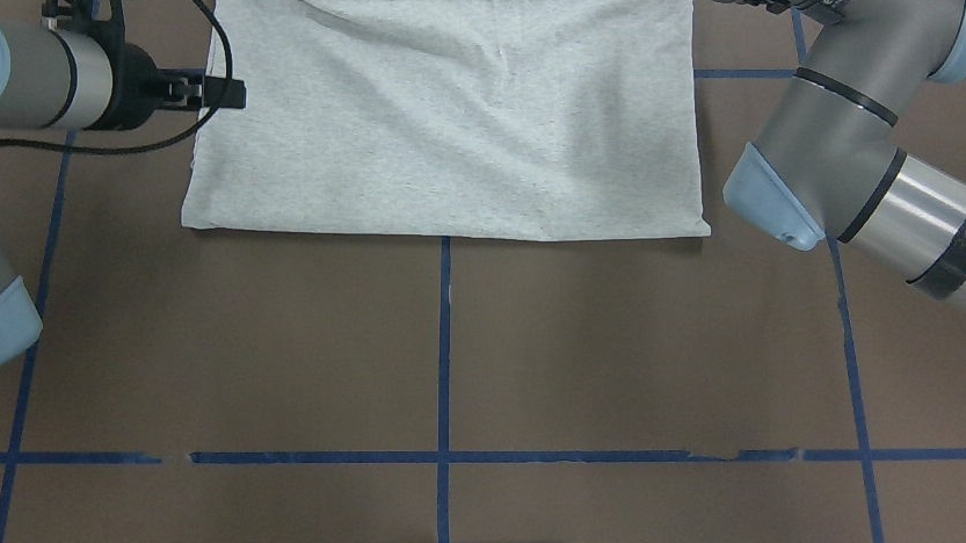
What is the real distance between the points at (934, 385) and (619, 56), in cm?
45.3
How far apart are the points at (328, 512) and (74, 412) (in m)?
0.260
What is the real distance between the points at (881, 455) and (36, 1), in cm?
101.0
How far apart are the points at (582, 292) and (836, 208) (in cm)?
31.6
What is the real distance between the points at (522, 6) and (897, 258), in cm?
50.9
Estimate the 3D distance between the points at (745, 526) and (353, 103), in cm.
56.5
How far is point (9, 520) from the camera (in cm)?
73.4
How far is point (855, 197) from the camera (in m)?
0.537
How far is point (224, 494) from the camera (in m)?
0.741
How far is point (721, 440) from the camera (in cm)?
76.6
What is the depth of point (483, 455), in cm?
76.0
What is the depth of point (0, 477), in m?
0.743
